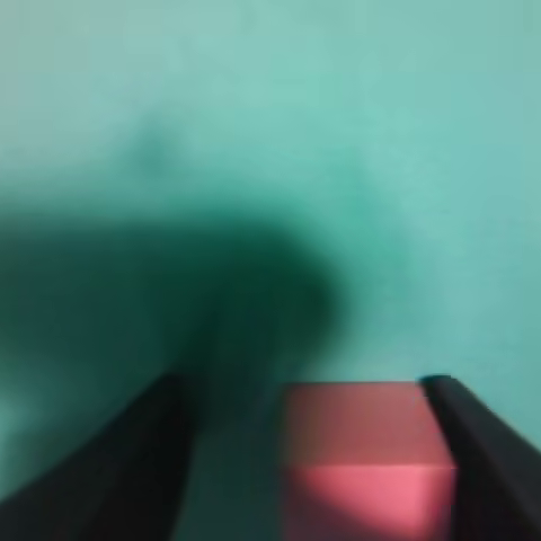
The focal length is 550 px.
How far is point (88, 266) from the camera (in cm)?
11.4
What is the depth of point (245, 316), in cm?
11.7
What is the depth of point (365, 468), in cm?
9.5
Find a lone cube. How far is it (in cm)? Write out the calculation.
Position in the image: (365, 457)
Edges: (283, 461), (452, 461)
Span in the image = 452 - 283 = 169 px
Actual span ~ 2.9 cm
Depth = focal length * actual span / span in the image = 550 * 2.9 / 169 = 9.4 cm
